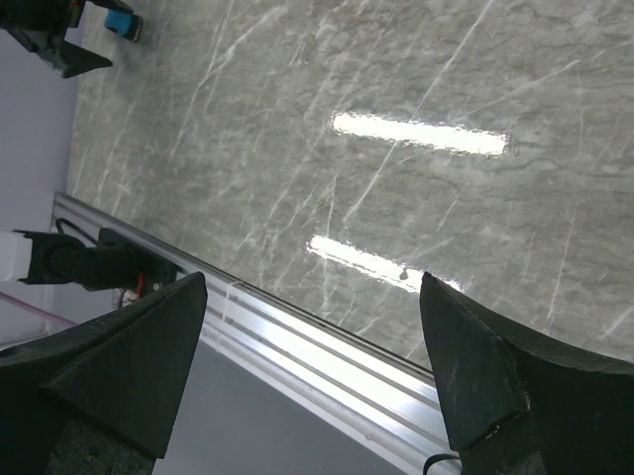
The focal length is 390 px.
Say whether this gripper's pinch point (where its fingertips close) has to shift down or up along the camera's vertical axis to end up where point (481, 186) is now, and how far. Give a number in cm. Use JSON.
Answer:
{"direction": "up", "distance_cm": 5.8}

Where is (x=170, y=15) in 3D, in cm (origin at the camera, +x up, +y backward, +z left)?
(30.7, -53.5, 21.5)

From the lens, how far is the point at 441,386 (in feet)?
0.40

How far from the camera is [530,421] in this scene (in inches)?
2.67

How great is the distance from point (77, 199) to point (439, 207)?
2.159 ft

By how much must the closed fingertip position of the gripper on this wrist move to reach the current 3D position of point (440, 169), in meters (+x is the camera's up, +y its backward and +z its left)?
(0.075, -0.182, -0.104)

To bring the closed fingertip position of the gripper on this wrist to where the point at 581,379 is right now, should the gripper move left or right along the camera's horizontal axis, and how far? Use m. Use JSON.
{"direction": "right", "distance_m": 0.042}

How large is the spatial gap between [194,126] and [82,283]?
0.25m

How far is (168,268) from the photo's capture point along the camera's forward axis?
0.54 m

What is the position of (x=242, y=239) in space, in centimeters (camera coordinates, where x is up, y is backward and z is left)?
(-0.5, -46.5, 9.9)

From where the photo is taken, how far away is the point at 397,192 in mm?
354

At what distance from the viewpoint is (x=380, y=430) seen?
366mm

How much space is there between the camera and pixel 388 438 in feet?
1.19

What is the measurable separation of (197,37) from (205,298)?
0.47 meters

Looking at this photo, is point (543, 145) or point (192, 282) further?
point (543, 145)

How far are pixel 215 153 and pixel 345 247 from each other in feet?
0.72

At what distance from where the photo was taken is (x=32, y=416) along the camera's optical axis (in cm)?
6.2

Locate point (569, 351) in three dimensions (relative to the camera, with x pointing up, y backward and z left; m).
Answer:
(-0.024, -0.078, -0.049)

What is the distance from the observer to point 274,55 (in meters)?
0.43

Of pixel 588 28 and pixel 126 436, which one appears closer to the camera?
pixel 126 436

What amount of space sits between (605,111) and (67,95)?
81.4cm

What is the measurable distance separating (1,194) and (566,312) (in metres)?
0.85

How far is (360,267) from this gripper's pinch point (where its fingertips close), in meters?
0.23

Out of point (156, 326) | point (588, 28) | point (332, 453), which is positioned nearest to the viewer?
point (156, 326)

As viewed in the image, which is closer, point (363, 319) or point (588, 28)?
point (588, 28)

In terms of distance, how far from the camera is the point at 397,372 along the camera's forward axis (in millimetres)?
355

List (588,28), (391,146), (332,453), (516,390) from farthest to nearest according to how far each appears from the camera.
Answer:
1. (332,453)
2. (391,146)
3. (588,28)
4. (516,390)
